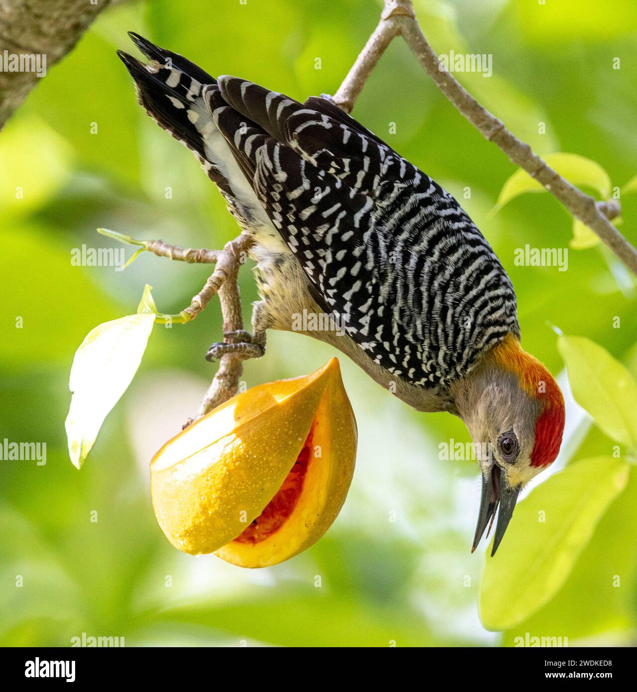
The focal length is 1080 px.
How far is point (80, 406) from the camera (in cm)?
21.7
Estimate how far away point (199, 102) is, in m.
0.300
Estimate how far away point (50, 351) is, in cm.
32.3
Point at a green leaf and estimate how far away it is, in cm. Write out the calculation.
Position in the image: (546, 539)
Edge pixels: (484, 626), (608, 457)
Size in pixels = √((608 - 484)² + (626 - 457)²) = 210 px
Actual size ≈ 5.4 cm
Depth = focal length × actual size / size in pixels = 1080 × 5.4 / 210 = 27.8 cm
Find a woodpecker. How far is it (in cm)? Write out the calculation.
Position in the image: (367, 261)
Edge pixels: (131, 33), (550, 460)
Size in pixels = √((550 - 131)² + (460 - 33)²) = 598 px
Actual size ≈ 17.0 cm
Depth = focal length × actual size / size in pixels = 1080 × 17.0 / 598 = 30.7 cm
